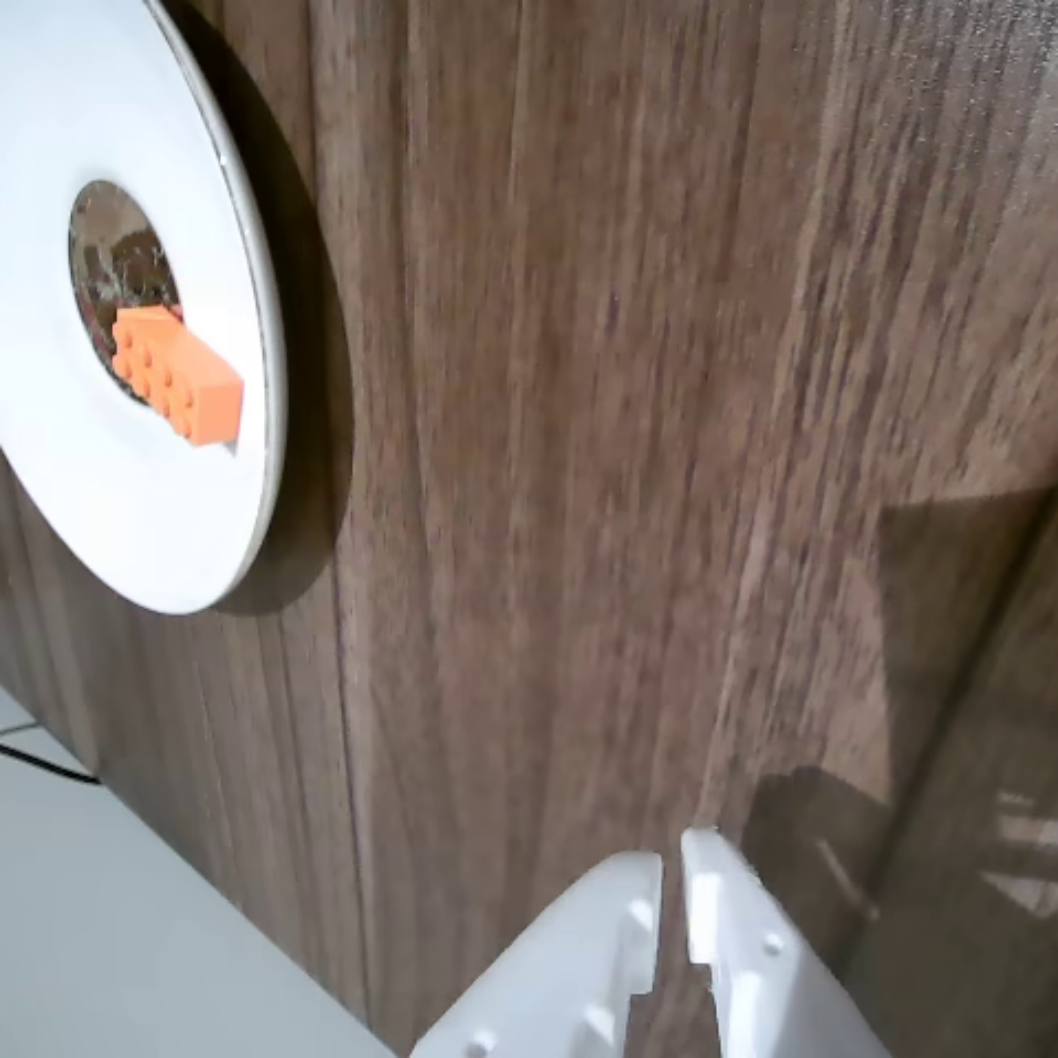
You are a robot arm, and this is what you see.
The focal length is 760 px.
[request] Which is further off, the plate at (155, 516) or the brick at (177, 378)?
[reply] the plate
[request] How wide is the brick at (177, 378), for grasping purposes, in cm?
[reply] 2 cm
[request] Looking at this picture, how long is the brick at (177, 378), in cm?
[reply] 4 cm
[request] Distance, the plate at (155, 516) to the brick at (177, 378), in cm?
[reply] 6 cm
